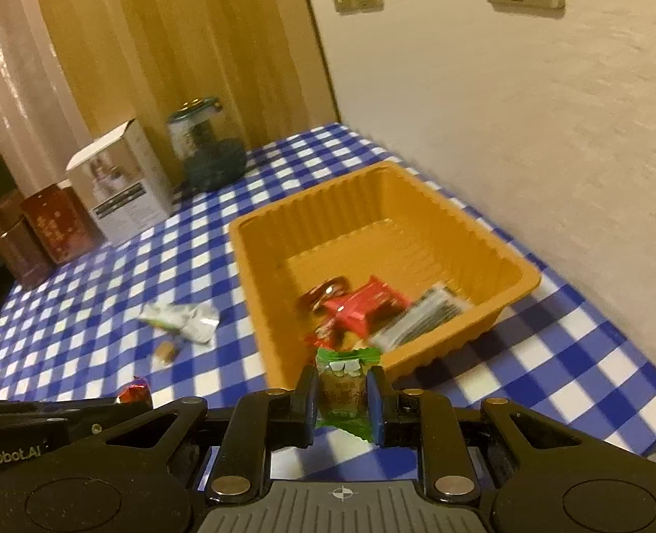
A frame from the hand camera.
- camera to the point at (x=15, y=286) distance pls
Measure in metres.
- 0.67 m
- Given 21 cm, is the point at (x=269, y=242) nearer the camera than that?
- no
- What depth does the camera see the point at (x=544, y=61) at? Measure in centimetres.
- 23 cm
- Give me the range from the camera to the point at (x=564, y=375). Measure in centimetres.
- 25 cm
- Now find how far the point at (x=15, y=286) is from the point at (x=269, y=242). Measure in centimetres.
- 70 cm
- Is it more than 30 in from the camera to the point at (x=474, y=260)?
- no
